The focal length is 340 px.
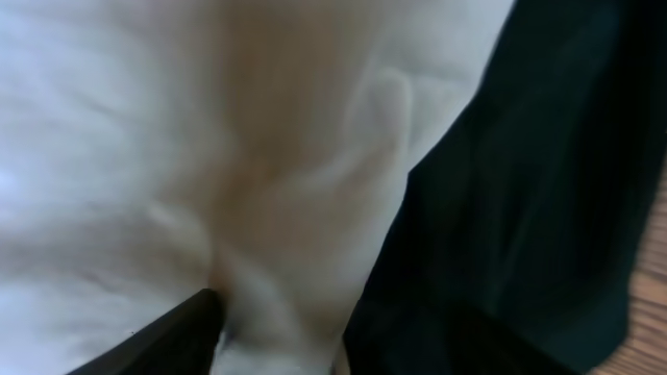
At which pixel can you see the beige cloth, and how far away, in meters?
(262, 156), 0.093 meters

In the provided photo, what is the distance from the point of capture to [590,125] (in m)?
0.111

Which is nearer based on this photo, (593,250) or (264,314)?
(264,314)

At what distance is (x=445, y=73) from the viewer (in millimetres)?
92

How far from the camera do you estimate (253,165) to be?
93mm

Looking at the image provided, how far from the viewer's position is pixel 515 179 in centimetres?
11.0

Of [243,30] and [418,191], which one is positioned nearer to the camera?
[243,30]

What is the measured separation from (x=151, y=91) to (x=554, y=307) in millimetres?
150

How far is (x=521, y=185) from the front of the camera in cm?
11.0

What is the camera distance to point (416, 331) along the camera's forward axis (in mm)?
108

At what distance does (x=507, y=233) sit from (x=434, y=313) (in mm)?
35

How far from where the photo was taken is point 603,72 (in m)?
0.106

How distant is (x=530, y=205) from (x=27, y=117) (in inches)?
5.91

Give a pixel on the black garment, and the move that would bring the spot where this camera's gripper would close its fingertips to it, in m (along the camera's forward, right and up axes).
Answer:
(521, 209), offset (0.017, 0.063, 0.027)

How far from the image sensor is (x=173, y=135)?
0.300 ft

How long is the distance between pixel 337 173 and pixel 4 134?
0.288 feet

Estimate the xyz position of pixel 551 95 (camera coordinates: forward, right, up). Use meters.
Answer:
(0.106, 0.068, 0.029)

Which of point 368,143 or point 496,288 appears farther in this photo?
point 496,288

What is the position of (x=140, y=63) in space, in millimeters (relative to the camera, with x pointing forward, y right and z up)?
(84, -49, 32)
